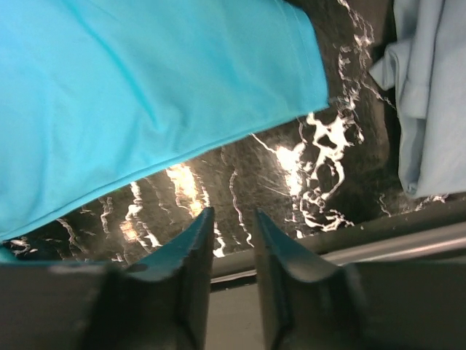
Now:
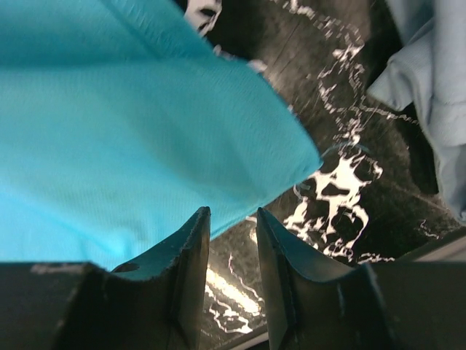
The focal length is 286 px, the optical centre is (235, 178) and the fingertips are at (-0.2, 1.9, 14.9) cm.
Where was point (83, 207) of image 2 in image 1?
[158, 78]
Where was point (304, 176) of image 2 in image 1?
[312, 109]
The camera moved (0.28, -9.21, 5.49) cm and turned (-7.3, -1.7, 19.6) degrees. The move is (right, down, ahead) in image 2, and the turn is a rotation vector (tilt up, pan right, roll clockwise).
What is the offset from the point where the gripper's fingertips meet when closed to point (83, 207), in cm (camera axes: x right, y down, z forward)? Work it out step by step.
Match in image 1: (158, 78)
Lens distortion: small
Corrected for the turn = (158, 78) rotated by (7.3, 1.7, -19.6) degrees = (127, 69)
Disparity in y = 69 - 207 = -138 px
Pixels from centre = 69 - 178 = -109 px
Depth = (focal length * move down - pixels from centre * move ahead) / disparity = (286 * (-9.21) - (-109) * 5.49) / (-138) = (-2634.06 - (-598.41)) / (-138) = -2035.65 / (-138) = 14.8 cm
Right of the camera = (x - centre x) * depth / focal length = (83 - 235) * 14.8 / 286 = -7.9 cm
Down from the camera = (y - centre y) * depth / focal length = (207 - 178) * 14.8 / 286 = 1.5 cm
Offset = (right, down, depth) - fingertips = (-7.9, 1.5, 14.8) - (-0.2, 1.9, 14.9) = (-7.7, -0.4, -0.1) cm
Between the fingers? no
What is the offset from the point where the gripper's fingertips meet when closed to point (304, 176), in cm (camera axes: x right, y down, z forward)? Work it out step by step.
Match in image 1: (312, 109)
Lens distortion: small
Corrected for the turn = (312, 109) rotated by (7.3, 1.7, -19.6) degrees = (289, 44)
Disparity in y = 44 - 176 = -132 px
Pixels from centre = 44 - 178 = -134 px
Depth = (focal length * move down - pixels from centre * move ahead) / disparity = (286 * (-9.21) - (-134) * 5.49) / (-132) = (-2634.06 - (-735.66)) / (-132) = -1898.4 / (-132) = 14.4 cm
Right of the camera = (x - centre x) * depth / focal length = (304 - 235) * 14.4 / 286 = 3.5 cm
Down from the camera = (y - centre y) * depth / focal length = (176 - 178) * 14.4 / 286 = -0.1 cm
Offset = (right, down, depth) - fingertips = (3.5, -0.1, 14.4) - (-0.2, 1.9, 14.9) = (3.7, -2.0, -0.5) cm
Between the fingers? maybe
